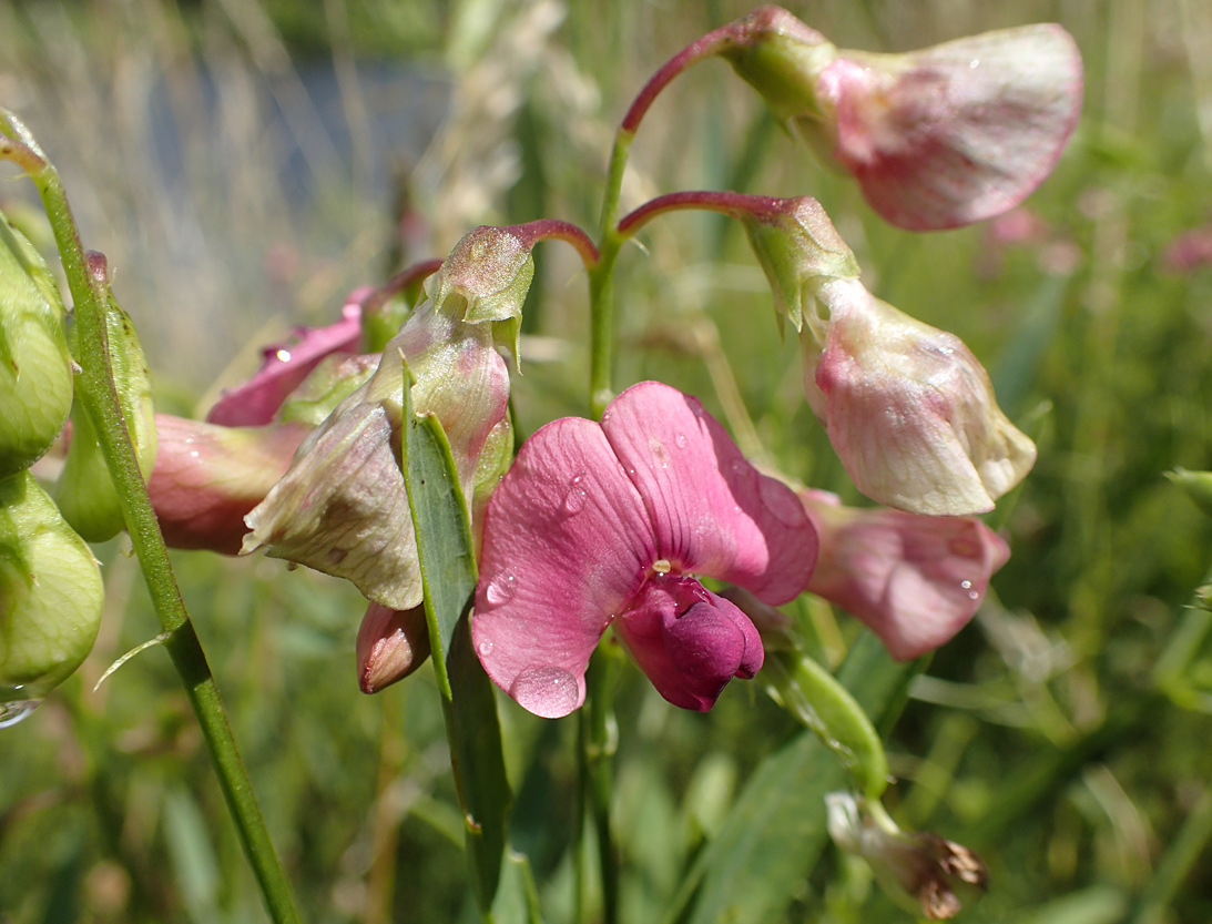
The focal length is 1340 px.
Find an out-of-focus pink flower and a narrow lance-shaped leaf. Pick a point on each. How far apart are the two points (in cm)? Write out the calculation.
Out-of-focus pink flower: pixel (925, 114), depth ≈ 7.1 cm
Narrow lance-shaped leaf: pixel (455, 646), depth ≈ 6.4 cm
Difference in the image plane ≈ 3.6 cm
Depth difference = 7.1 - 6.4 = 0.7 cm
Total distance = √(difference in the image plane² + depth difference²) = √(3.6² + 0.7²) = 3.7 cm
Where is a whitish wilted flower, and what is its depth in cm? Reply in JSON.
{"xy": [368, 428], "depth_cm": 6.0}
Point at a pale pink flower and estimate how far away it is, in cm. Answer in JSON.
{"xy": [631, 555], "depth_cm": 6.5}
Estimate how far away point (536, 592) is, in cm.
6.2
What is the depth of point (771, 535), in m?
0.066
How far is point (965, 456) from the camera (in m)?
0.064
